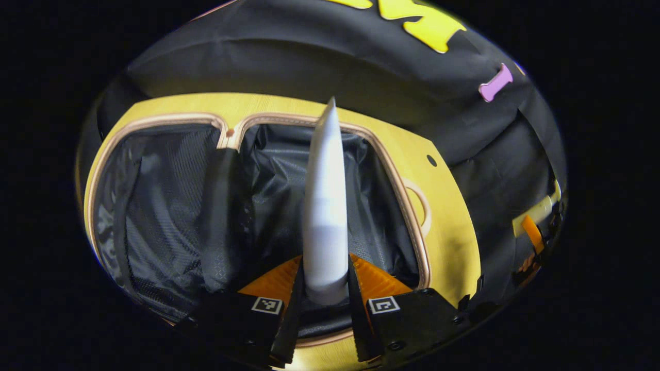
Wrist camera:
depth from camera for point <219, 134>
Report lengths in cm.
approx. 15.8 centimetres

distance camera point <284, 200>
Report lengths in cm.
approx. 20.1 centimetres

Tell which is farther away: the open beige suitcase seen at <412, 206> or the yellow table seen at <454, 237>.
the yellow table

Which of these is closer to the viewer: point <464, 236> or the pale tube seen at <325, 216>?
the pale tube seen at <325, 216>

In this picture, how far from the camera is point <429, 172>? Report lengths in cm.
approx. 42.8 centimetres

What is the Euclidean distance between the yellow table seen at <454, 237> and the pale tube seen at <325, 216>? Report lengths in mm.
approx. 435 millimetres

